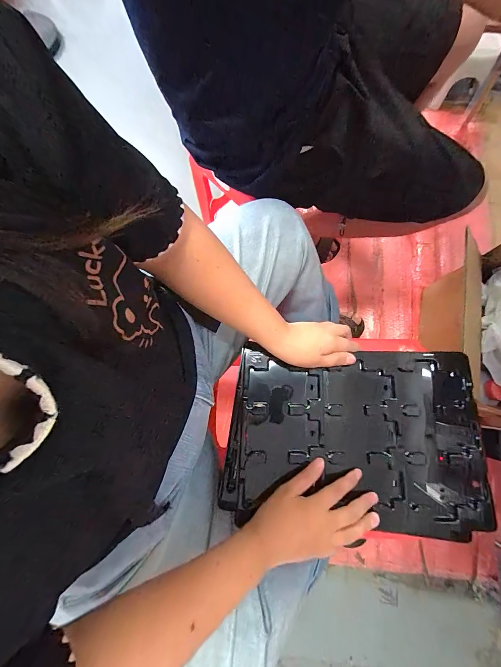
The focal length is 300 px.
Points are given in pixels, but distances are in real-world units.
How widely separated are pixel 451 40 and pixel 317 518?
2.646 ft

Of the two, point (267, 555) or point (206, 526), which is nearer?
point (267, 555)

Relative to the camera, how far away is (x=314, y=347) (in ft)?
1.280

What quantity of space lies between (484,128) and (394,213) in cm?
99.1

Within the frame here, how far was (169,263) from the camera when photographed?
315 mm

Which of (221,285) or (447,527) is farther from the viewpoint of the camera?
(447,527)

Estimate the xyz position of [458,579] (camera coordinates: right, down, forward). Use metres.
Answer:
(0.565, 0.656, 0.793)

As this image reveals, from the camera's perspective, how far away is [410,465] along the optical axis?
0.392m

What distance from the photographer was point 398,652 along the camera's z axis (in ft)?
2.634

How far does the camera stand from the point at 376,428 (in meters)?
0.410

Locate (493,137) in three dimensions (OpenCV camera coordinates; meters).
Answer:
(0.973, -0.789, 1.016)

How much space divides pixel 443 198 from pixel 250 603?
0.715m

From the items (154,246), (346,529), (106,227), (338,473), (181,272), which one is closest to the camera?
(106,227)

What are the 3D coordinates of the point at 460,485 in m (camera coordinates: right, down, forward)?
(0.280, 0.199, 0.379)

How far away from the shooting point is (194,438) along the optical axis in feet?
1.185

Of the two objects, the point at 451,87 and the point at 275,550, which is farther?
the point at 451,87

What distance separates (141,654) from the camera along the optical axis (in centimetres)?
27.3

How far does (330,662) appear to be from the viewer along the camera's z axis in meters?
0.806

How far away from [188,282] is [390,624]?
3.428ft

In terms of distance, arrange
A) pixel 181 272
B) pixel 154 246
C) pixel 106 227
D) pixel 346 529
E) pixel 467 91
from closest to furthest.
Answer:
pixel 106 227
pixel 154 246
pixel 181 272
pixel 346 529
pixel 467 91

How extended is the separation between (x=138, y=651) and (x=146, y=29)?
63.7 centimetres

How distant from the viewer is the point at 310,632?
82.8 centimetres

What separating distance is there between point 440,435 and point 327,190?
1.454ft
